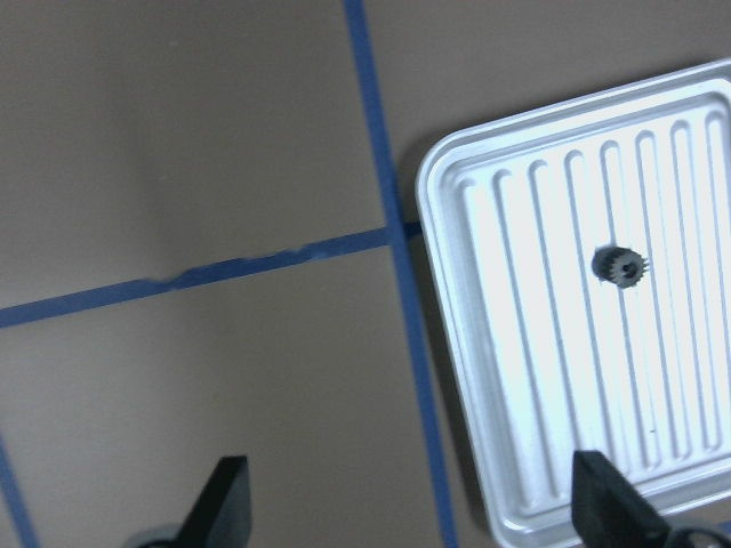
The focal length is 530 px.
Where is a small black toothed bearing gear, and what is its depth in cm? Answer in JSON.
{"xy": [618, 265], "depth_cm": 29.8}
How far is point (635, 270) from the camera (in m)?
0.301
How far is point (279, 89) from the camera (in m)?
0.269
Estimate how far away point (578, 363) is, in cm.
31.4
